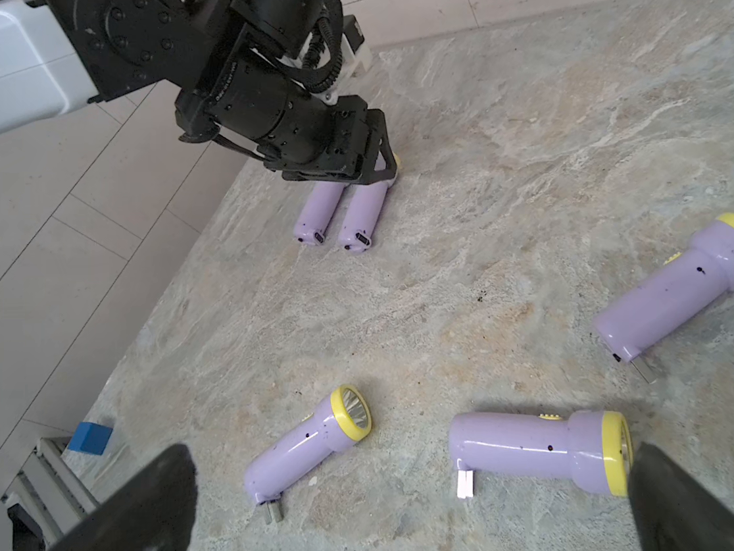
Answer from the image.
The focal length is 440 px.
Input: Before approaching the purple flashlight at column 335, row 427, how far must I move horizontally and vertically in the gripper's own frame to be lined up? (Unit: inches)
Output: Left 2.5 in, down 9.3 in.
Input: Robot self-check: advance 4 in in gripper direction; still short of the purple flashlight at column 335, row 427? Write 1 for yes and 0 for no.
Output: 1
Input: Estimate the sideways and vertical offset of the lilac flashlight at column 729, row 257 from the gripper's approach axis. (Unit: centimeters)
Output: Right 21.8 cm, down 7.2 cm.
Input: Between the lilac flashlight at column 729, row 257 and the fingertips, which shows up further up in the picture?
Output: The lilac flashlight at column 729, row 257.
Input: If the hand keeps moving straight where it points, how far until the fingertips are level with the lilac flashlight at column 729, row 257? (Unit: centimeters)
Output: 19.4 cm.
